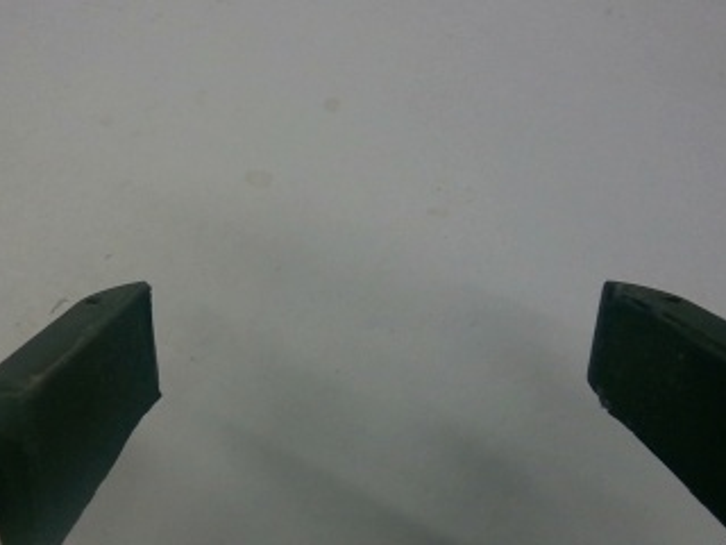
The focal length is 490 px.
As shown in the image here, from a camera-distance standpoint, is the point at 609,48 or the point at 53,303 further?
the point at 609,48

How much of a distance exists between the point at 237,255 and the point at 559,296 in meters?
0.094

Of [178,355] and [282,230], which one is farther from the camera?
[282,230]

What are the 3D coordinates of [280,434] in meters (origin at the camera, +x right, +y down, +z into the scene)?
(-0.020, 0.039, 0.118)

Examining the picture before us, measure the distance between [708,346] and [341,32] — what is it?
0.597 ft

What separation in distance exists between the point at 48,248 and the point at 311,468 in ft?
0.327

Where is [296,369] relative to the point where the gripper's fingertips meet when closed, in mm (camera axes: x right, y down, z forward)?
(-18, 19, 14)

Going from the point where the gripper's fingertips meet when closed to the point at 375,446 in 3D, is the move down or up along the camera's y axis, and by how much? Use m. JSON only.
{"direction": "down", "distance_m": 0.035}

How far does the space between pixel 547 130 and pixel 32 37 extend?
0.676 ft

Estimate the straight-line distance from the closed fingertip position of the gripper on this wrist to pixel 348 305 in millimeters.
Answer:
26

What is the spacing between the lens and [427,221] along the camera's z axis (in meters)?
0.157

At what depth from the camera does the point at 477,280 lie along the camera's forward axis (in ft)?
0.482

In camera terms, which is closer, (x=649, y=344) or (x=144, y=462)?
(x=649, y=344)

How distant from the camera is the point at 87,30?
0.195 m

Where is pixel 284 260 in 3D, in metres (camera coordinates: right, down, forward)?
(-0.023, -0.004, 0.144)

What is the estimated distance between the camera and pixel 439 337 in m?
0.136

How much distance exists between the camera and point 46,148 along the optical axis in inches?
6.26

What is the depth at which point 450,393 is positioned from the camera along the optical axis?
0.128 m

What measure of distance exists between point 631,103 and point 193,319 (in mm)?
179

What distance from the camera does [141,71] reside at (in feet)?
0.602

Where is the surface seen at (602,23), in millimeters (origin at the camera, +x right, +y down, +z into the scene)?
(104, -109, 223)

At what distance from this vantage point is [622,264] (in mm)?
155

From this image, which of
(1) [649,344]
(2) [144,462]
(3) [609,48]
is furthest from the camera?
(3) [609,48]

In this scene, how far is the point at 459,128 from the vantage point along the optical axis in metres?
0.180

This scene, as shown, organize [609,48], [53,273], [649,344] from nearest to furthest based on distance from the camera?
[649,344] → [53,273] → [609,48]

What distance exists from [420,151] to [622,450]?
0.352ft

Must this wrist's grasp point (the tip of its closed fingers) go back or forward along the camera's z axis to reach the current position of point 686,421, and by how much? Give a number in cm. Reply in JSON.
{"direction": "back", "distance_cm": 3.5}
